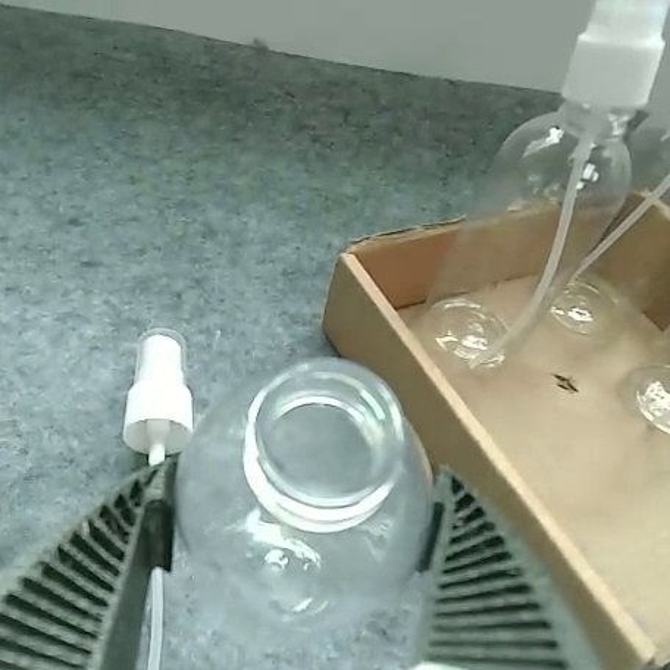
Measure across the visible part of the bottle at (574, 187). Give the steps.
True size ≈ 4.1 cm
Opposite edges: (500, 150), (618, 210)
Apparent size = √((618 - 500)² + (210 - 150)²) = 132 px
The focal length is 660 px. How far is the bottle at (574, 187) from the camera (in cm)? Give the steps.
Distance from the camera = focal length × true size / apparent size = 660 × 4.1 / 132 = 20.5 cm
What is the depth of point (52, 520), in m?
0.204
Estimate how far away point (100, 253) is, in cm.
28.1
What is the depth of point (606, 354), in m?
0.276
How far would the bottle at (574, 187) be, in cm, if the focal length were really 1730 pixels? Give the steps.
Distance from the camera = focal length × true size / apparent size = 1730 × 4.1 / 132 = 53.7 cm
